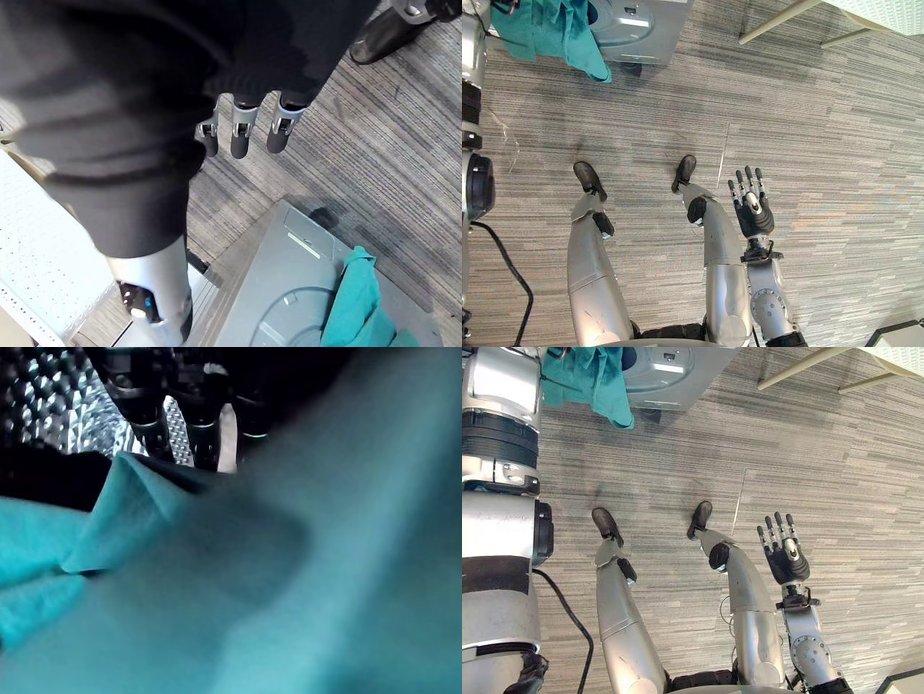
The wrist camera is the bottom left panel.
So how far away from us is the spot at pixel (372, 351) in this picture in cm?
around 7.3 cm
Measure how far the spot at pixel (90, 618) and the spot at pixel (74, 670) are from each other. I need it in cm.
around 1.4 cm
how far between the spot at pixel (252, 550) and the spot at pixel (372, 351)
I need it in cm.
around 6.2 cm
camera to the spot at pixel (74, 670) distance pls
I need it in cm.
around 7.4 cm
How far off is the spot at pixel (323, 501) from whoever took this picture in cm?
around 7.7 cm
